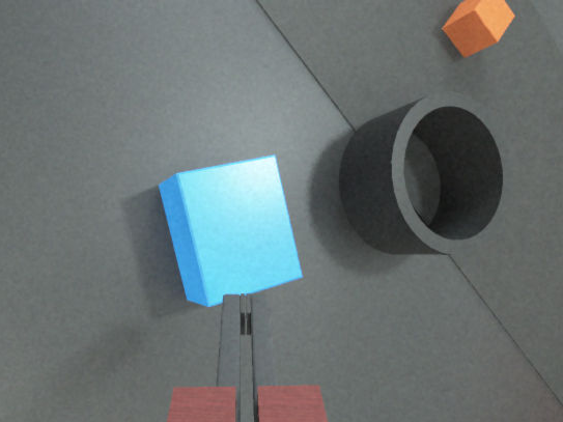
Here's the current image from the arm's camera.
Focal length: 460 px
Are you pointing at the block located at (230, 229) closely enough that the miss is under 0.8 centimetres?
no
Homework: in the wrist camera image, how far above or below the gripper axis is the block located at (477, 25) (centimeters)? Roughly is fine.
In tool coordinates, the vertical delta from the gripper's pointing axis to the block located at (477, 25) is 11 centimetres up.
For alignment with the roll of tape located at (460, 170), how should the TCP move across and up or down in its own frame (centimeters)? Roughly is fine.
For the TCP to aim directly at the roll of tape located at (460, 170), the required in-plane correction is 14 centimetres to the right and 2 centimetres up.
